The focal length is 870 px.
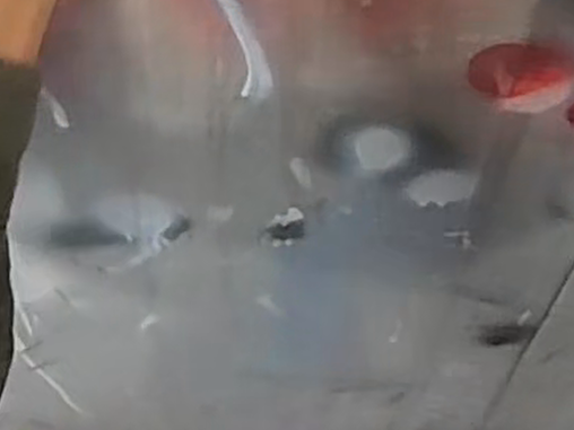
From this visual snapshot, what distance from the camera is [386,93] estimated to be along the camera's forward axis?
45.8cm

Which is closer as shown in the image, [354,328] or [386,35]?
[386,35]

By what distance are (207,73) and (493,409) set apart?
461 millimetres

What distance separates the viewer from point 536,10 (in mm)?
417

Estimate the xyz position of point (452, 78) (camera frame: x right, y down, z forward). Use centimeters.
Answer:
(8.3, -6.9, 45.1)

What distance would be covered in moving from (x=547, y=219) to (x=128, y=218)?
0.26m

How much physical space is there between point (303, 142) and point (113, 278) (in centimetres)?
18.8

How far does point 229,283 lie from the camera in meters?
0.61

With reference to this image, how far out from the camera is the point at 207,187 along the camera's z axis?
523 mm

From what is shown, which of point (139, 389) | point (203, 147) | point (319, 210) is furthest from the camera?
point (139, 389)

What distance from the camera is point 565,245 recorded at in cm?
57.5

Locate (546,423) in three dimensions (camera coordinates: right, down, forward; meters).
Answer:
(0.227, 0.184, 0.804)

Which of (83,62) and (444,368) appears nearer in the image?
(83,62)

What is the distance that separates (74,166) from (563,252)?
31.5 centimetres

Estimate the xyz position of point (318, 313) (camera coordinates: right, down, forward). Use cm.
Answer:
(2.2, 7.1, 64.2)

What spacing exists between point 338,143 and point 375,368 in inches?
10.75

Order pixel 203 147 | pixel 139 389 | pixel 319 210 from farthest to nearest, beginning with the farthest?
pixel 139 389 → pixel 319 210 → pixel 203 147

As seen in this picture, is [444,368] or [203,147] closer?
[203,147]

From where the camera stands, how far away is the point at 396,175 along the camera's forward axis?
51.3 cm

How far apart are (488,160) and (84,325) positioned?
33.7 centimetres

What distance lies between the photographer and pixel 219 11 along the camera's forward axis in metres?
0.41

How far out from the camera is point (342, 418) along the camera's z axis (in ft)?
2.58

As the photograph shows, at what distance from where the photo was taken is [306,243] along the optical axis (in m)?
0.57
